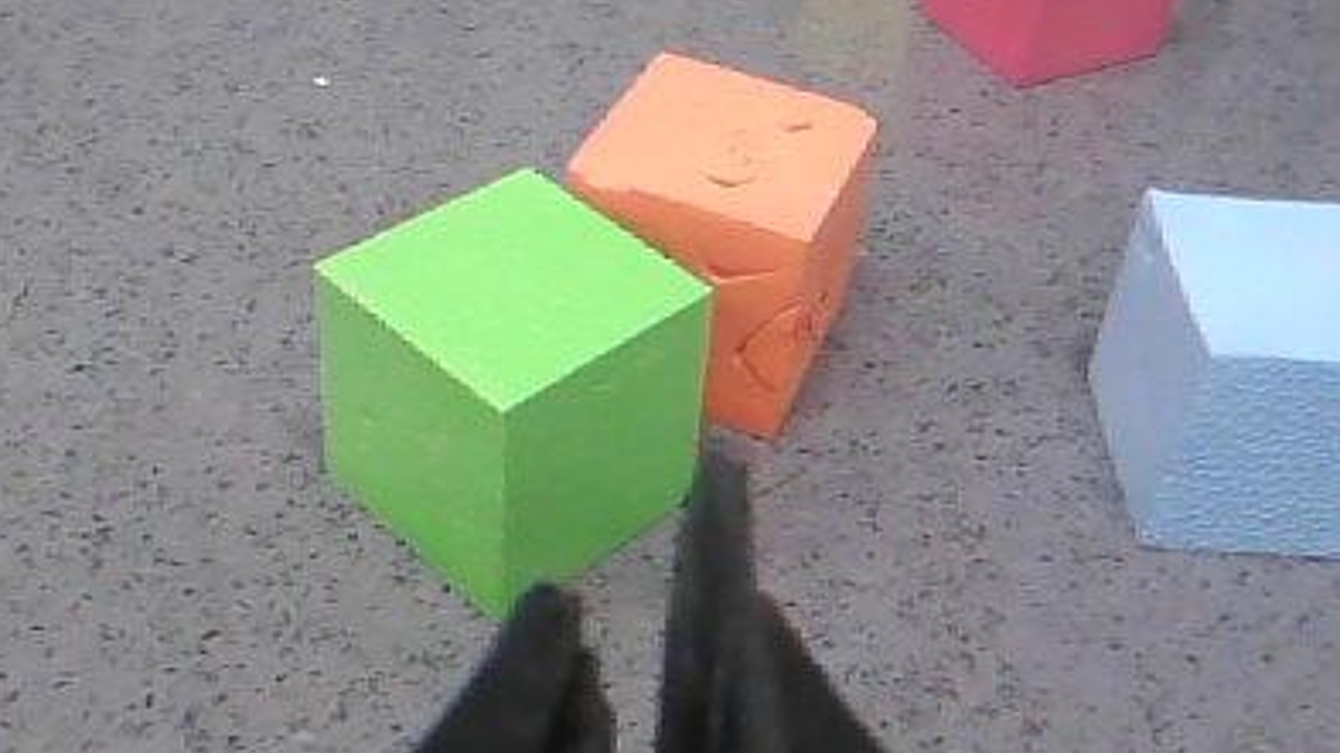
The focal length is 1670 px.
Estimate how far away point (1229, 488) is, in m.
0.377
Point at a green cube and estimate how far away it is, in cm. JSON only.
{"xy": [516, 352], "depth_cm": 33.0}
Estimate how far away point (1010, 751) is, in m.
0.341
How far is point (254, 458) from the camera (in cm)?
38.8
